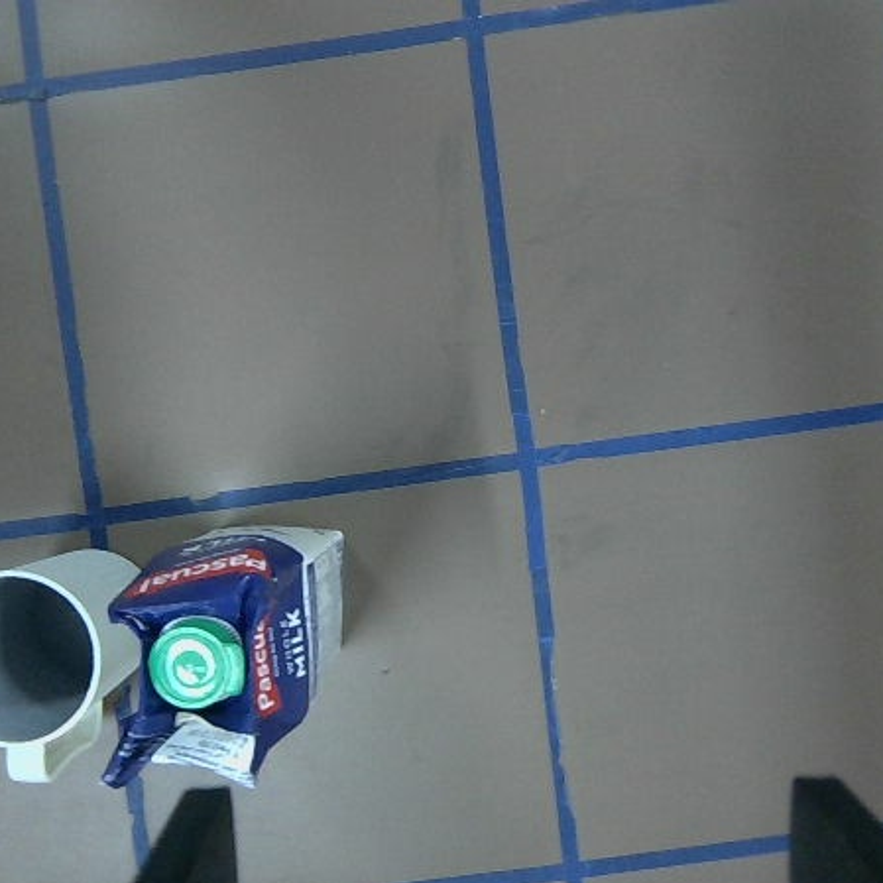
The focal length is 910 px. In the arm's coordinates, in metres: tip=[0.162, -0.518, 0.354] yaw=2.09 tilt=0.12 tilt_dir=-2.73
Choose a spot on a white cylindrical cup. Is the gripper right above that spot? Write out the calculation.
White cylindrical cup: pixel (26, 649)
Where the gripper would land: (456, 579)
Error right in the picture ≈ -0.231 m
Error up in the picture ≈ -0.030 m
Picture right, in the arm's axes = (cos(yaw), sin(yaw)) = (cos(2.09), sin(2.09)) = (-0.496, 0.868)
Picture up, in the arm's axes = (-sin(yaw), cos(yaw)) = (-0.868, -0.496)
Move = error right × picture right + error up × picture up = -0.231 × (-0.496, 0.868) + (-0.030) × (-0.868, -0.496) = (0.141, -0.186) m
Goal = tip + move = (0.162, -0.518) + (0.141, -0.186) = (0.303, -0.704) m
Length of the move = √(0.141² + (-0.186)²) = 0.233 m
Lined up (within 0.02 m)? 0.233 ≥ 0.02, so no
